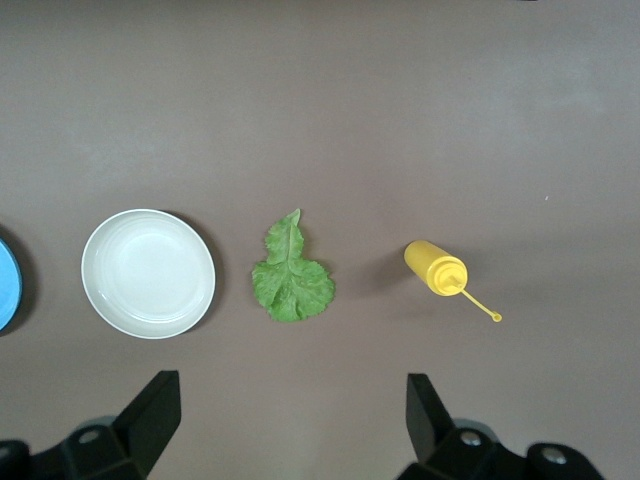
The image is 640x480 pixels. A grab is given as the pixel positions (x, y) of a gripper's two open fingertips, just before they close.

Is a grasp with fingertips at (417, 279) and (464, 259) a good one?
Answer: Yes

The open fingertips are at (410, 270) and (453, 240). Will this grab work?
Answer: No

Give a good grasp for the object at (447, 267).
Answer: [[438, 309], [468, 241]]

